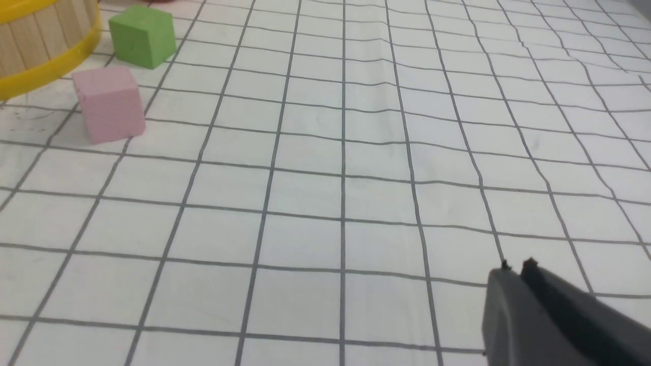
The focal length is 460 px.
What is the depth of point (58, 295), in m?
0.226
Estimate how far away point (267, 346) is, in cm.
21.9
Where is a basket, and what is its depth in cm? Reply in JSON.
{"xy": [51, 28], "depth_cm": 33.4}
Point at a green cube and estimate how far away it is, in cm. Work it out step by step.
Location: (141, 27)
Endpoints: (112, 41), (173, 32)
Span in the image = √((173 − 112)² + (41 − 32)²) = 62 px
True span ≈ 4.8 cm
Depth = focal length × true span / span in the image = 460 × 4.8 / 62 = 35.6 cm
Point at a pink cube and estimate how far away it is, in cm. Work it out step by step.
Location: (105, 85)
Endpoints: (101, 68), (119, 139)
Span in the image = √((119 − 101)² + (139 − 68)²) = 73 px
True span ≈ 4.7 cm
Depth = focal length × true span / span in the image = 460 × 4.7 / 73 = 29.6 cm
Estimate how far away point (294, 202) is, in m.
0.289
